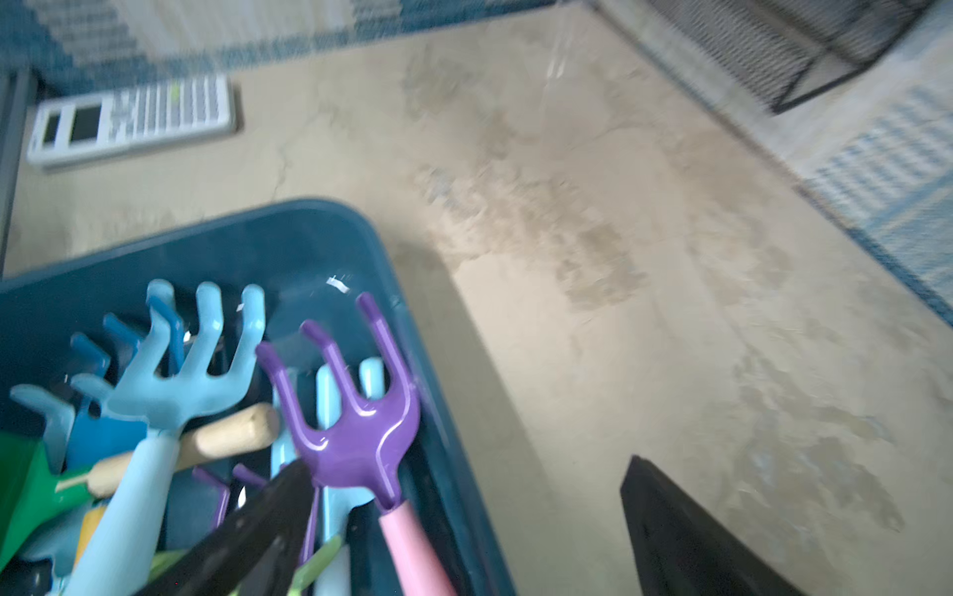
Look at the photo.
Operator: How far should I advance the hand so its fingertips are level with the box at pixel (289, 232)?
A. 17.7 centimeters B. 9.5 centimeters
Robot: A
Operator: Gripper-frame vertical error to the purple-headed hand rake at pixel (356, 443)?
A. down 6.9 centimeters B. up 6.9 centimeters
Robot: A
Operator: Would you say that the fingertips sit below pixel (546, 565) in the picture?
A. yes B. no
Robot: B
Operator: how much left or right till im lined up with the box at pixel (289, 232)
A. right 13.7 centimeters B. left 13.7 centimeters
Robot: B
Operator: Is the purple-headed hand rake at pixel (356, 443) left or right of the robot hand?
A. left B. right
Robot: A
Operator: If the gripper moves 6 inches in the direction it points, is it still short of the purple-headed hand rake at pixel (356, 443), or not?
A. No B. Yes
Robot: A
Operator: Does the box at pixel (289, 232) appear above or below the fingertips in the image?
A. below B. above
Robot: B
